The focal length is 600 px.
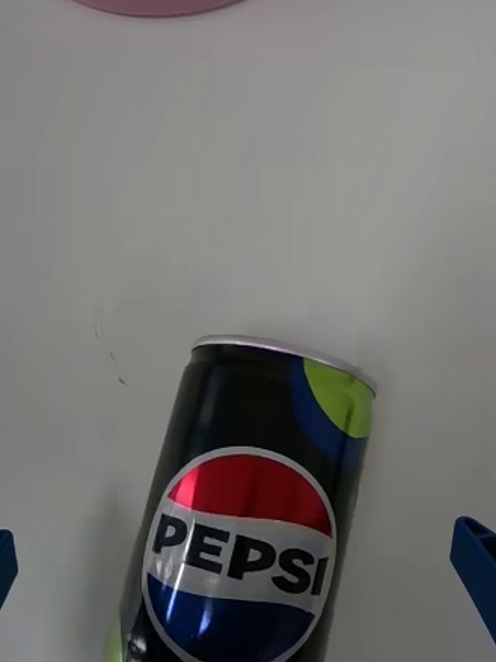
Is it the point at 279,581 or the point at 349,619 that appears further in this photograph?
the point at 349,619

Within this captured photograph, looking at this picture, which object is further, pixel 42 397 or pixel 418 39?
pixel 418 39

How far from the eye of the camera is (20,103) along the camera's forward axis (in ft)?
0.741

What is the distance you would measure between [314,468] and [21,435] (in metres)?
0.102

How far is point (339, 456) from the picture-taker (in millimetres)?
139

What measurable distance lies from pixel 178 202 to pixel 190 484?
0.111 m

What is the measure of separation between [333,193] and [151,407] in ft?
0.315

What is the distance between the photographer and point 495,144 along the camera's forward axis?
8.38 inches

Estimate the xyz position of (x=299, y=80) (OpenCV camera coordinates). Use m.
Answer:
(0.019, -0.091, 0.224)

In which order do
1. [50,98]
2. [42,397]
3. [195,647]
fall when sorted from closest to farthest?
[195,647] → [42,397] → [50,98]

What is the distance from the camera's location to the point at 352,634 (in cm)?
16.5

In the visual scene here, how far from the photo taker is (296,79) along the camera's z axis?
0.224 m

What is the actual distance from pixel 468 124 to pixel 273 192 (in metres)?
0.073

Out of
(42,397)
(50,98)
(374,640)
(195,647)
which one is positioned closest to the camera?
(195,647)

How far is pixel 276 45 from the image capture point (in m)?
0.229

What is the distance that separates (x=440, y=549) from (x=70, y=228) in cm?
16.0

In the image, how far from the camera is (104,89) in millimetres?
226

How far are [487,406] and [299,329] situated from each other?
0.063 m

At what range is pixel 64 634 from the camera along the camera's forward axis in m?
0.168

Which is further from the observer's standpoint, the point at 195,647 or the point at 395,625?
the point at 395,625

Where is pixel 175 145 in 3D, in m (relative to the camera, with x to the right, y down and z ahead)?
(-0.026, -0.066, 0.217)

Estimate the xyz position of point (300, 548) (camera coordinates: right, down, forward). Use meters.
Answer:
(0.012, 0.048, 0.129)

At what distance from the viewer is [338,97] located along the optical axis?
0.221 metres
